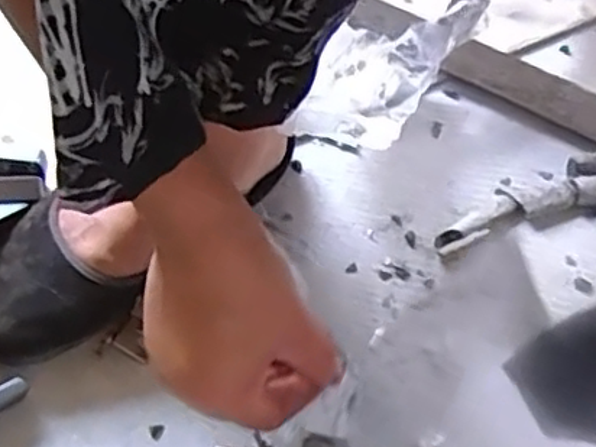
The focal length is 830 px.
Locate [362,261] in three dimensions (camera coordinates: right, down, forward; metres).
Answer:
(0.038, 0.025, 0.555)

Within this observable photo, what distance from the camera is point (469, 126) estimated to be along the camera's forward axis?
64.1 centimetres

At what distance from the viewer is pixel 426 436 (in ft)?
1.53

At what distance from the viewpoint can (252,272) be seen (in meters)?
0.37

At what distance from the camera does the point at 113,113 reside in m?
0.30

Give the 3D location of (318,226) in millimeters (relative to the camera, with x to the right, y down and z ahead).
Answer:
(10, 2, 566)

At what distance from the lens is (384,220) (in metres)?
0.58

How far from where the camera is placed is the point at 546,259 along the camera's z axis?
573 mm

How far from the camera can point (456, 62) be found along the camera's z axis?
0.65 meters

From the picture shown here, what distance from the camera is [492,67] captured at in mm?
651

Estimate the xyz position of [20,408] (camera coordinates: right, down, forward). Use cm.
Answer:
(-16.3, 10.8, 46.2)

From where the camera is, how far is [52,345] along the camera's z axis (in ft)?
1.55
